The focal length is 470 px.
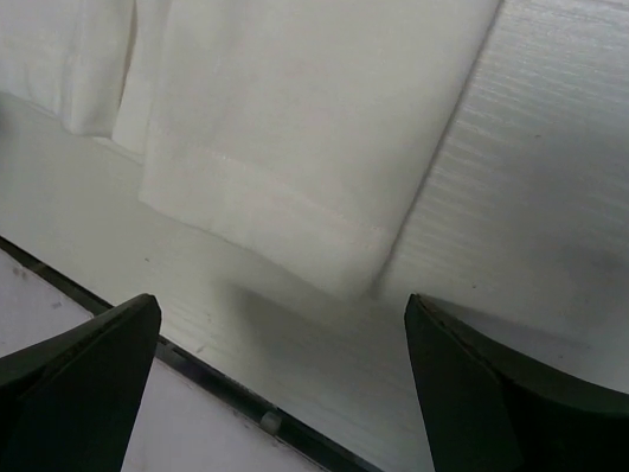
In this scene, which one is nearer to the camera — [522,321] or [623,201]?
[623,201]

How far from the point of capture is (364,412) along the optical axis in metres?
0.170

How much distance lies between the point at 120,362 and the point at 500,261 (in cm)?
10.6

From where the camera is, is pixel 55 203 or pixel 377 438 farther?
pixel 55 203

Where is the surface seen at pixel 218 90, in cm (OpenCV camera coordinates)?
(-3.2, -4.9, 15.8)

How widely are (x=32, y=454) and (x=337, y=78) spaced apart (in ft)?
0.386

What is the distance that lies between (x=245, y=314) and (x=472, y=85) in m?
0.116

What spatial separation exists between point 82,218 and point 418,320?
16.2cm

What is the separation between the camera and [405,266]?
0.145 metres

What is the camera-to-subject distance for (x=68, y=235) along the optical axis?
22.4 cm

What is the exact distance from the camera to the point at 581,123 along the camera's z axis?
0.113m

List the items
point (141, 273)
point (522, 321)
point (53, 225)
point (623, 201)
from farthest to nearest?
1. point (53, 225)
2. point (141, 273)
3. point (522, 321)
4. point (623, 201)

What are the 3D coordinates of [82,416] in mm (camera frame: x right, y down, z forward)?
(-50, 39, 96)

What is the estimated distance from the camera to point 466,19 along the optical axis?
11.8 cm

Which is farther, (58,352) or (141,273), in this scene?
(141,273)

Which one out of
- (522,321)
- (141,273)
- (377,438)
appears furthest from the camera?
(141,273)

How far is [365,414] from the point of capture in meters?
0.170

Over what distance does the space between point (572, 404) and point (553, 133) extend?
0.240 feet

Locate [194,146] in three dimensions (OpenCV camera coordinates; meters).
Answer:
(-0.044, -0.033, 0.169)

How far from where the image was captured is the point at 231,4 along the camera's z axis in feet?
0.479

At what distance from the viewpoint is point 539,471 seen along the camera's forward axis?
0.224 ft

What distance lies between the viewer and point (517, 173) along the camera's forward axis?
0.403ft

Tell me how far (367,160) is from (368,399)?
8.7cm
